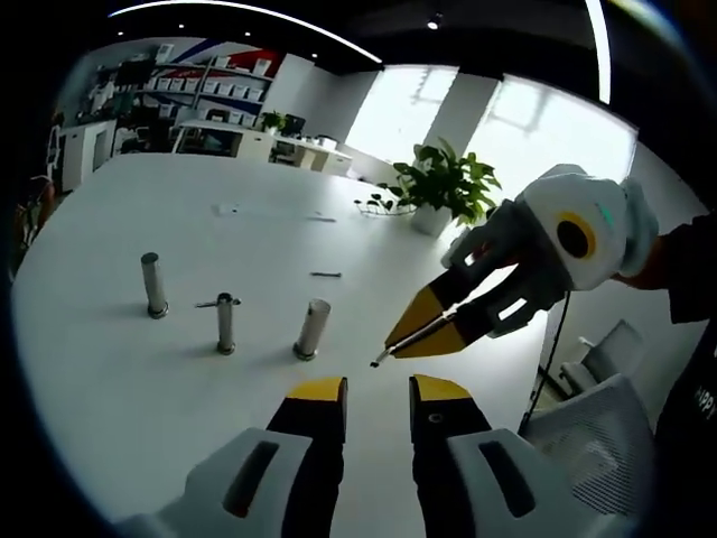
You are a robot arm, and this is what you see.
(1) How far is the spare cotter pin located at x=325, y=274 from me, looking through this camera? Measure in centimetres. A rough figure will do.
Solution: 37 cm.
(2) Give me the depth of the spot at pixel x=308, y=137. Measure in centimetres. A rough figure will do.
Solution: 327 cm.
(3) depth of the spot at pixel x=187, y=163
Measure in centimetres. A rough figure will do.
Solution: 56 cm.
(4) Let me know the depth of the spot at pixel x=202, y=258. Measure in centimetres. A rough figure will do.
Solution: 27 cm.
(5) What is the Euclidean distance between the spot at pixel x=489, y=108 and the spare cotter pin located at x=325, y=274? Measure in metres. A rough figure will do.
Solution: 3.02 m.
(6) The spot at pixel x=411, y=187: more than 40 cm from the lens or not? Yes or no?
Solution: Yes.
